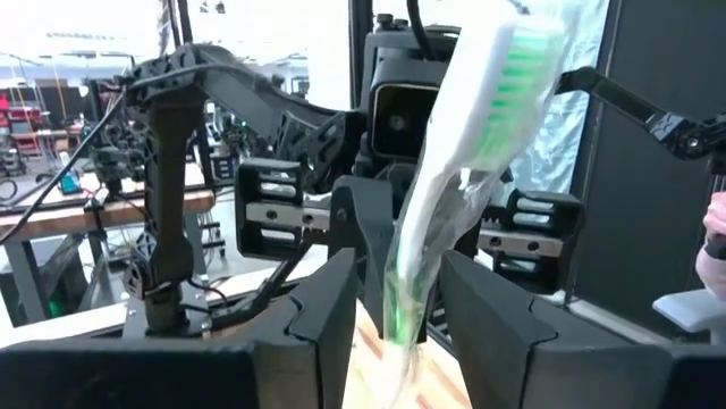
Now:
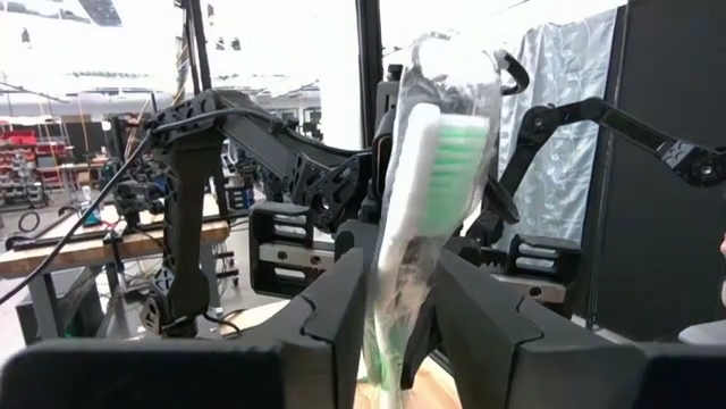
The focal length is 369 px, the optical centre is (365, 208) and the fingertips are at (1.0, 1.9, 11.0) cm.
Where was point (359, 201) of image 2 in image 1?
[350, 158]
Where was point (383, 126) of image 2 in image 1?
[381, 74]
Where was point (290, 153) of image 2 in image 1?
[275, 112]
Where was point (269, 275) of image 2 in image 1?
[256, 237]
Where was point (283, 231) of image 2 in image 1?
[270, 189]
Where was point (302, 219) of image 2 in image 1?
[291, 176]
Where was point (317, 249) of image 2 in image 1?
[308, 207]
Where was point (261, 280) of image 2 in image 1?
[248, 241]
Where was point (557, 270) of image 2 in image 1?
[553, 226]
